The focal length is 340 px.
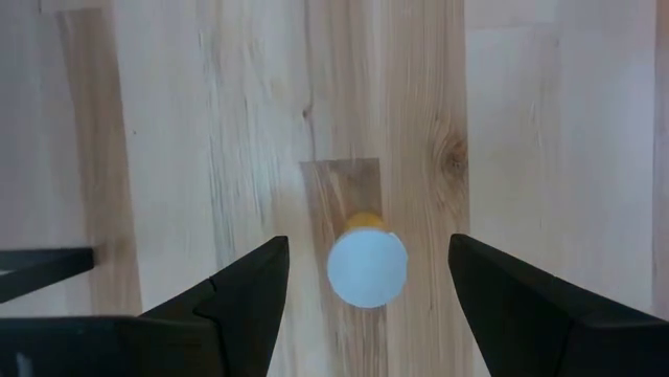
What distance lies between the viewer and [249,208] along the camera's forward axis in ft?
0.58

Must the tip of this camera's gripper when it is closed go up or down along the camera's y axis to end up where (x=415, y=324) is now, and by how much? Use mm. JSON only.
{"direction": "down", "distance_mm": 50}

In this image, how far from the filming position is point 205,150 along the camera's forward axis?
6.89 inches

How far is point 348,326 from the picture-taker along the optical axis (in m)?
0.18

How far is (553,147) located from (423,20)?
0.09 m

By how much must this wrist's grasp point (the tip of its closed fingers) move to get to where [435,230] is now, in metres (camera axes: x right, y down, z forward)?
(0.039, 0.001, 0.062)

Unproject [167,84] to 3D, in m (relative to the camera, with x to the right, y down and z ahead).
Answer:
(-0.088, -0.055, 0.174)

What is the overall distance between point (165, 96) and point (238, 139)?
44 mm

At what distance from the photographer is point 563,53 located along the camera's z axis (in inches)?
6.38

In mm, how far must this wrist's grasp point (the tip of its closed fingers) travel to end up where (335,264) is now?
12

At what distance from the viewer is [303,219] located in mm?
175

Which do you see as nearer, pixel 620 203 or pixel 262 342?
pixel 262 342

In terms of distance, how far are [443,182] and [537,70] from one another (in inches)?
2.77

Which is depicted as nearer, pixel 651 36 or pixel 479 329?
pixel 479 329

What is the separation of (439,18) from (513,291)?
0.460 feet

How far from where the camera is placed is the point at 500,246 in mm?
170

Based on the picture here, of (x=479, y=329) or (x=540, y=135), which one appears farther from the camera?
(x=540, y=135)

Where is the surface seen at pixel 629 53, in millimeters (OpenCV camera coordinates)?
(139, -66, 160)

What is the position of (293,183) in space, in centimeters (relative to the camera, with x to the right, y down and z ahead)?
(-2.3, -0.4, 17.4)

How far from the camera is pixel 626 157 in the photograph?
16.4 centimetres

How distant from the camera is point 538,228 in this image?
0.17 m

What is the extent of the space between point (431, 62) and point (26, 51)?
21.0 centimetres

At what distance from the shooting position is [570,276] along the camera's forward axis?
16.9 cm

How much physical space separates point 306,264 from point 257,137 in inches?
2.75

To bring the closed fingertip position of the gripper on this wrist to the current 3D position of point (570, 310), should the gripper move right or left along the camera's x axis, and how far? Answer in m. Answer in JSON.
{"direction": "right", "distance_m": 0.031}
